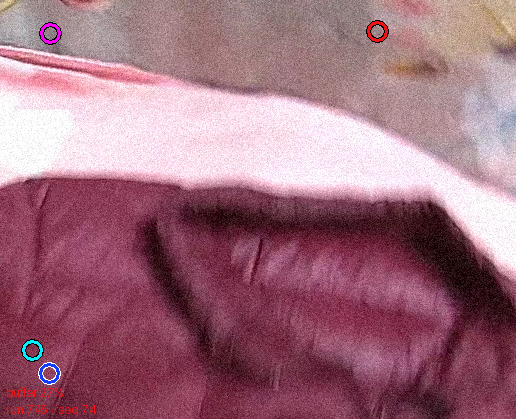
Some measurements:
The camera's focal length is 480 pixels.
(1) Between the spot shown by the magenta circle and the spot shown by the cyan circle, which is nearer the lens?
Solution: The spot shown by the cyan circle is in front.
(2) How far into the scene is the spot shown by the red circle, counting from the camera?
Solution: The depth is 34.0 cm.
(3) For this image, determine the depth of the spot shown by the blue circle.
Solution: It's roughly 17.6 cm from the lens.
